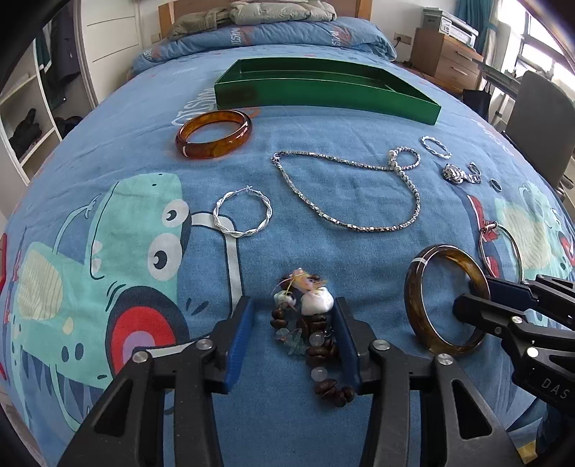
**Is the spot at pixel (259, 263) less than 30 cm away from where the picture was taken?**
yes

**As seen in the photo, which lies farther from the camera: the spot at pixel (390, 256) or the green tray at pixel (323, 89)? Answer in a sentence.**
For the spot at pixel (390, 256) versus the green tray at pixel (323, 89), the deeper object is the green tray at pixel (323, 89).

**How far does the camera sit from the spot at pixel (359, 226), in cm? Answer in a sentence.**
Looking through the camera, the spot at pixel (359, 226) is about 13.7 cm away.

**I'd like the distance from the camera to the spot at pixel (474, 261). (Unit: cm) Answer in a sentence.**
The distance from the camera to the spot at pixel (474, 261) is 11.7 cm.

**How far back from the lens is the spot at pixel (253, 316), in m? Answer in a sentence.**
The spot at pixel (253, 316) has a depth from the camera of 0.110 m.

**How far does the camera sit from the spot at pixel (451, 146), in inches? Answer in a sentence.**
In this image, the depth of the spot at pixel (451, 146) is roughly 8.2 in.

